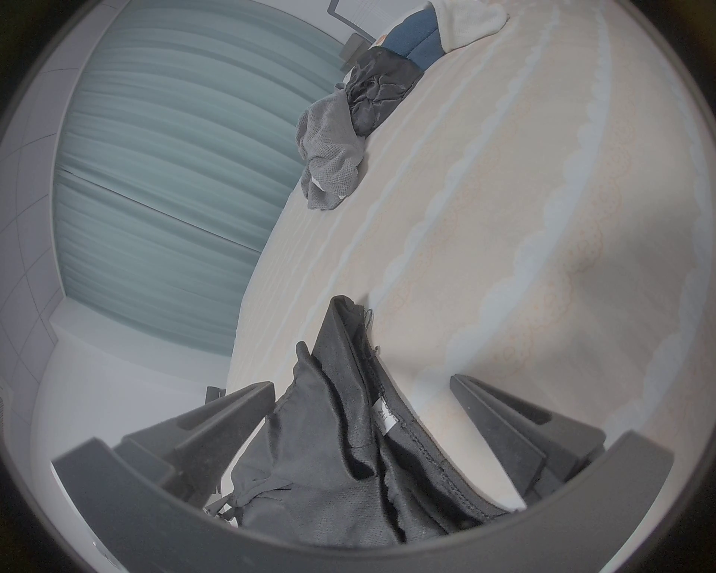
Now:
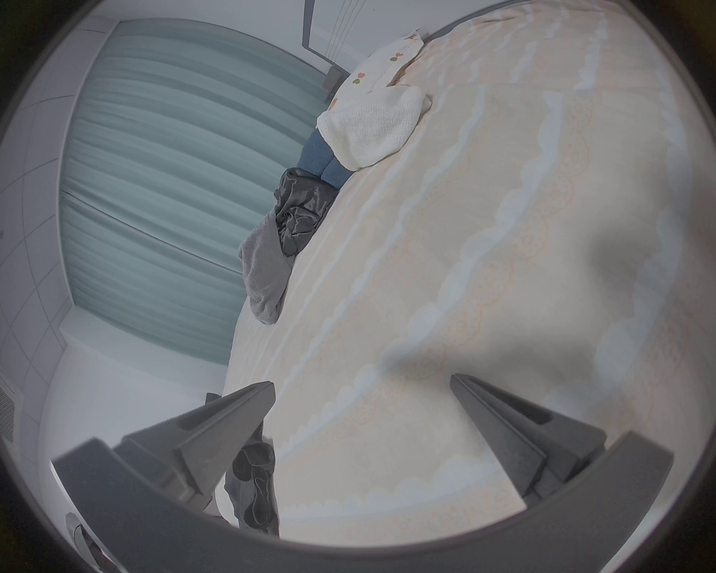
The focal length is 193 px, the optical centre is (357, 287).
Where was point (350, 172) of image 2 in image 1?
[442, 53]
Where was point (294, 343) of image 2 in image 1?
[443, 140]
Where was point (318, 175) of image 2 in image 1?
[404, 54]
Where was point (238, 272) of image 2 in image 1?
[245, 247]
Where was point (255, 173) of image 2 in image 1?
[269, 136]
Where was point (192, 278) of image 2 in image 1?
[194, 256]
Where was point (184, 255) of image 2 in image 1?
[186, 229]
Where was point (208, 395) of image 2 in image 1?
[209, 389]
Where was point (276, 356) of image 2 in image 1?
[384, 197]
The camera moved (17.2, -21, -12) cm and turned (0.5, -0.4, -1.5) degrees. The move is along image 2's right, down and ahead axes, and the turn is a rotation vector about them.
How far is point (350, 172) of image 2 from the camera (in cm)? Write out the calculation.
Same point in image 1: (442, 53)
Lens distortion: too large to triangulate
Estimated depth ≈ 31.0 cm
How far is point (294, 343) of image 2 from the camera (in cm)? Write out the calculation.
Same point in image 1: (443, 140)
Lens distortion: too large to triangulate
Estimated depth ≈ 26.0 cm
